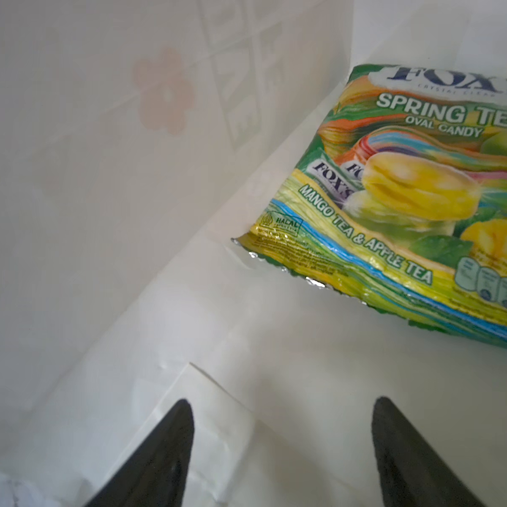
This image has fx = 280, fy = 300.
The vertical component of the Spring Tea pouch's offset from the gripper axis, in the wrist image, is 46mm up.
The approach-axis offset between the TCP and the Spring Tea pouch is 61mm.
With respect to the fingers, the Spring Tea pouch is located on the right.
